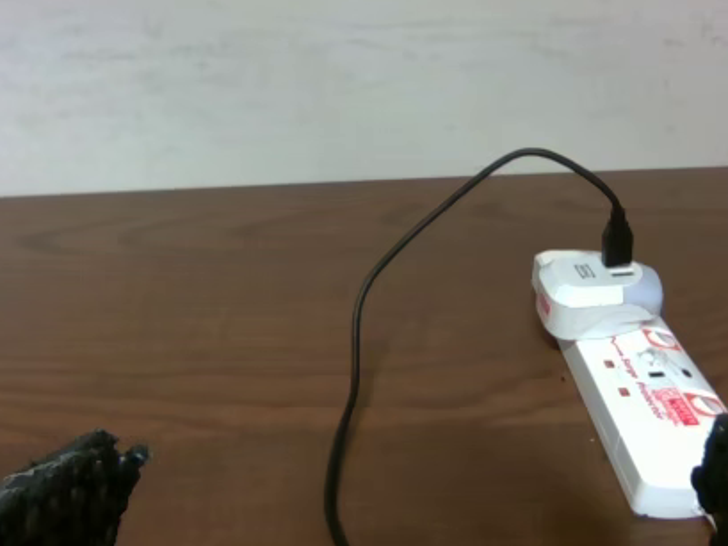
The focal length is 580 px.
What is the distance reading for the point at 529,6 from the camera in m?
0.528

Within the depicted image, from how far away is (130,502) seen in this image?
296 mm

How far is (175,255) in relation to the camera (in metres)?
0.510

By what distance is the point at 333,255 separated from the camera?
0.492 meters

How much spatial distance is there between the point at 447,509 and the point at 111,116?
0.509 m

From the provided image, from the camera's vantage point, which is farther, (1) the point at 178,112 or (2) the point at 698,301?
(1) the point at 178,112

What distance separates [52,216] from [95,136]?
0.092 metres

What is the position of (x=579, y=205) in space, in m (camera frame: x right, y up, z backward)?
(0.207, 0.065, -0.543)

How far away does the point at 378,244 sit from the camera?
0.501 m

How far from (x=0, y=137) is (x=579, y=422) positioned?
2.005 feet

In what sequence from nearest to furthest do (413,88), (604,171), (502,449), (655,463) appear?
(655,463) → (502,449) → (413,88) → (604,171)

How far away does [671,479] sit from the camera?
0.827 ft

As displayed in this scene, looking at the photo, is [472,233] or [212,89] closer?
[472,233]

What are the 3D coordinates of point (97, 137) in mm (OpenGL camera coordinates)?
(-272, 138, -603)

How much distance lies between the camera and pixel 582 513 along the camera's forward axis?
0.268 m

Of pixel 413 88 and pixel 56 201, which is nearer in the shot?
pixel 413 88

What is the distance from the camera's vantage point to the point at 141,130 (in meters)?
0.598

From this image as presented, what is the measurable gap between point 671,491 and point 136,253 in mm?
446

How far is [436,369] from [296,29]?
360 millimetres

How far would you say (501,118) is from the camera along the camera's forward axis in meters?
0.584

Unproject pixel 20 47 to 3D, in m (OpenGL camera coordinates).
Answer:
(-0.324, 0.214, -0.559)

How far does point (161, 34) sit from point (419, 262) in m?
0.328

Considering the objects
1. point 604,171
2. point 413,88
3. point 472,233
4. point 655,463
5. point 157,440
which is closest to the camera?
point 655,463
